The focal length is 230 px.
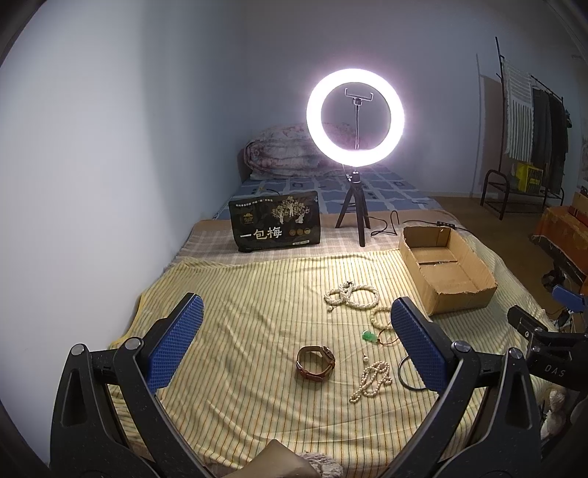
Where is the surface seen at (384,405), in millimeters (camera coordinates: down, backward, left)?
(241, -229, -126)

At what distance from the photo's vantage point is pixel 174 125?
1.933 feet

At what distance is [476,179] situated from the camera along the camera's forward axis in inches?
68.99

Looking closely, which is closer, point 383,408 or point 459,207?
point 383,408

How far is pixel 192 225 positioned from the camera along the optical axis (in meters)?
0.737

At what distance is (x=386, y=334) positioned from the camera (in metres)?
0.344

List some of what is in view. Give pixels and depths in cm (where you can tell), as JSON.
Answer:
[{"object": "tripod", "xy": [360, 208], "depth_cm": 60.9}, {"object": "black snack bag", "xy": [276, 226], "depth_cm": 60.1}, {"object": "brown-strap watch", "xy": [315, 361], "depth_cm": 31.5}, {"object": "yellow striped cloth", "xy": [235, 331], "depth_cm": 37.3}, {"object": "small pearl string", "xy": [371, 380]}]

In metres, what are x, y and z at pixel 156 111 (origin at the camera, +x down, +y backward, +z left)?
(-0.336, -0.484, 0.386)

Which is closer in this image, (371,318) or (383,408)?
(383,408)

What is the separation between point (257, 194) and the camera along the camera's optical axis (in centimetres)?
112.5

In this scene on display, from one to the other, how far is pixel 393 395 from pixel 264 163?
126.7 cm

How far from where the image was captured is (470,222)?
4.584ft

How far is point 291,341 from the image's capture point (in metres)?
0.352

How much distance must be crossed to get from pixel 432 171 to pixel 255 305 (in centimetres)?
205.2

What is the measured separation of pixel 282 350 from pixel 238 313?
0.397 feet

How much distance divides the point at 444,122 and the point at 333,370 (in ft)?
7.081

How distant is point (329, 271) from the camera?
0.514 m

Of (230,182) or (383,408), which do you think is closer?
(383,408)
